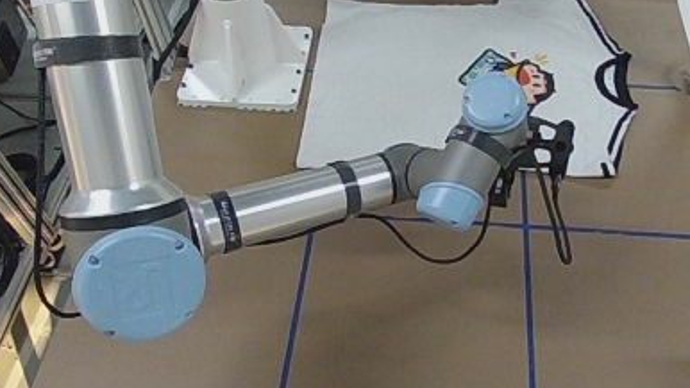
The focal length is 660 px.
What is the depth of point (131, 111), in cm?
60.6
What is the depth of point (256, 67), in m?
1.43
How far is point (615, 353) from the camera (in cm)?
108.7
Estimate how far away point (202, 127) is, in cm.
138.1
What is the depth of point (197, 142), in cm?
135.7
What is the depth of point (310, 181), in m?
0.85
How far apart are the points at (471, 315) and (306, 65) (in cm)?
70.3
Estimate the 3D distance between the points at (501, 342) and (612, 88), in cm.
67.9
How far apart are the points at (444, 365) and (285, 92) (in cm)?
69.8
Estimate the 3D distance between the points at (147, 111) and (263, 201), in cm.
22.0
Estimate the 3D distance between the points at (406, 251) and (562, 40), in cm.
69.6
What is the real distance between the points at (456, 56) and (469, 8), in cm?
18.1
